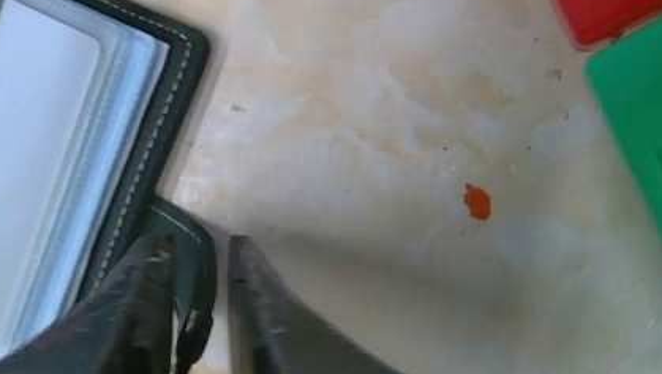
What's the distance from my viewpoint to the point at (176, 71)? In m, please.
0.155 m
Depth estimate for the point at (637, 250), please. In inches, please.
5.3 in
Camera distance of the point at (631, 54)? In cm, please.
9.6 cm
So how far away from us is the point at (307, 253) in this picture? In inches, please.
6.0 in
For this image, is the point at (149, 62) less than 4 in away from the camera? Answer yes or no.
no
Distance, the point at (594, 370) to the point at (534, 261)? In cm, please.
2.2 cm
